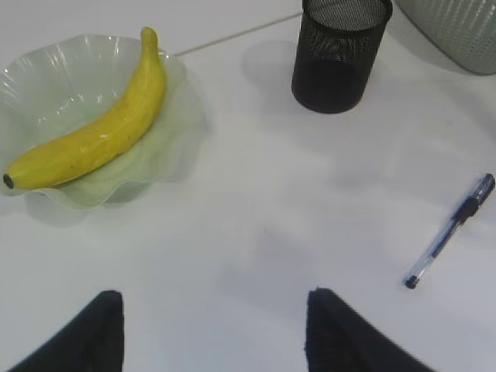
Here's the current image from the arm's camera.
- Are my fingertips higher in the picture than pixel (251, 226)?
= no
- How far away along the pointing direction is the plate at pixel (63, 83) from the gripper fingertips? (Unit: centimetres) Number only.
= 40
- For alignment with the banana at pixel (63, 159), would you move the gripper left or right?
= left
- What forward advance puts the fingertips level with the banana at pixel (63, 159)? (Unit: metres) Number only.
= 0.29
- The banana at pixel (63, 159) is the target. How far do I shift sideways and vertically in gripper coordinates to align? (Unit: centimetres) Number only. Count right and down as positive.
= (-13, 4)
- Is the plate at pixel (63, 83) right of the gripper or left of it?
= left
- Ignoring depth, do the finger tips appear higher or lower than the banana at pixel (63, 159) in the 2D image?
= lower
